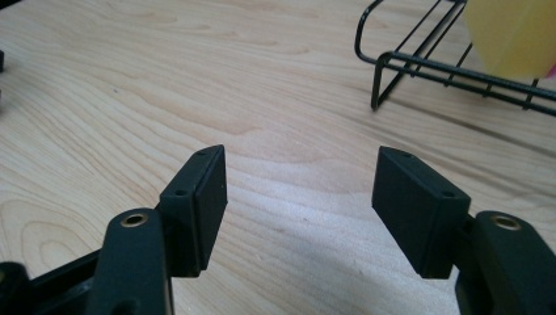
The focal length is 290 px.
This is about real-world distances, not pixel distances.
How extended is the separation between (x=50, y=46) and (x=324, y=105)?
320mm

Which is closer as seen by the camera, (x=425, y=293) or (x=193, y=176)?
(x=193, y=176)

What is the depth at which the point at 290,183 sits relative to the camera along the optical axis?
0.533ft

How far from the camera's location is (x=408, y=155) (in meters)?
0.094

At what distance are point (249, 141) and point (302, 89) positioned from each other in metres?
0.060

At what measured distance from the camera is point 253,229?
0.484ft

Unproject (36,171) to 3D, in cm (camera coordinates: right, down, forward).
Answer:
(-16.5, 1.0, 19.3)

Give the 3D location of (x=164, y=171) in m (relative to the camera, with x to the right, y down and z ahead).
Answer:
(-0.071, 0.009, 0.179)

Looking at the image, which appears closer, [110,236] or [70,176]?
[110,236]

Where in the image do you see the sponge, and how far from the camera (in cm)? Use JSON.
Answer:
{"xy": [514, 33], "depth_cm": 13.0}

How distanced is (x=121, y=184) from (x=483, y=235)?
0.601 feet

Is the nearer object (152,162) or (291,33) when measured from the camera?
(152,162)

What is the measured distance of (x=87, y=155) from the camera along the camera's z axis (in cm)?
19.7

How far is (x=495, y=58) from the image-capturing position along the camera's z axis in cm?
14.3

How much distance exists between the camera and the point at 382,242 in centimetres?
13.5

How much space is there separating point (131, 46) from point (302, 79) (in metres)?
0.189

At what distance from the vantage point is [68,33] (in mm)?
331

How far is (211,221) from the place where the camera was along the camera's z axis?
84 millimetres
